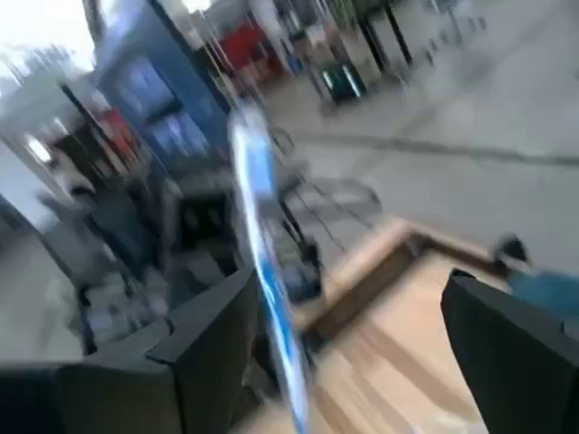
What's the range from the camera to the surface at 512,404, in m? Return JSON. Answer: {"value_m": 0.072}
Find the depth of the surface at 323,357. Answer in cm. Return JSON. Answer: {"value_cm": 69.6}
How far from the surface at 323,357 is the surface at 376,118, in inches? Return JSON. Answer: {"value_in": 139.0}
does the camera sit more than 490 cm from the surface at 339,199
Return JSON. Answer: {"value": false}
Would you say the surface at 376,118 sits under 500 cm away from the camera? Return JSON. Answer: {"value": true}
